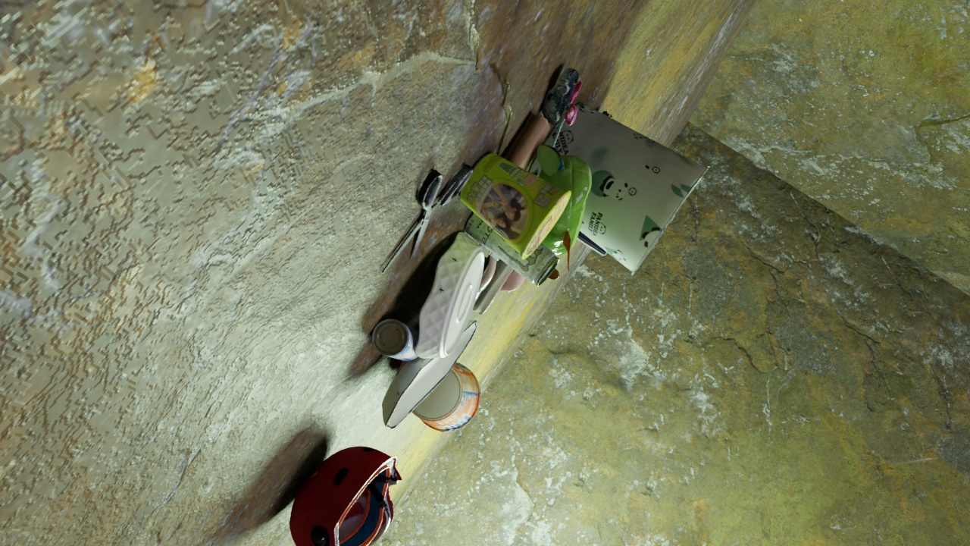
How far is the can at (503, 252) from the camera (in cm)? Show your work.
Opposite edges: (468, 218), (553, 273)
Physical size across the line of sight ≈ 15.5 cm
Size in the image = √((553 - 468)² + (273 - 218)²) = 101 px
Focal length ≈ 700 px
Distance from the camera = focal length × physical size / size in the image = 700 × 15.5 / 101 = 107.4 cm
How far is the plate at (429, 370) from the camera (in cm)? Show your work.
Opposite edges: (475, 321), (383, 417)
Physical size across the line of sight ≈ 23.2 cm
Size in the image = √((475 - 383)² + (417 - 321)²) = 133 px
Distance from the camera = focal length × physical size / size in the image = 700 × 23.2 / 133 = 122.1 cm
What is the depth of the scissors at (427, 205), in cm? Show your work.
Opposite edges: (472, 167), (381, 271)
Physical size across the line of sight ≈ 17.1 cm
Size in the image = √((472 - 381)² + (271 - 167)²) = 138 px
Distance from the camera = focal length × physical size / size in the image = 700 × 17.1 / 138 = 86.7 cm
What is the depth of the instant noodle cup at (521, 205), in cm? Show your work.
Opposite edges: (467, 180), (552, 228)
Physical size across the line of sight ≈ 13.3 cm
Size in the image = √((552 - 467)² + (228 - 180)²) = 98 px
Distance from the camera = focal length × physical size / size in the image = 700 × 13.3 / 98 = 95.0 cm
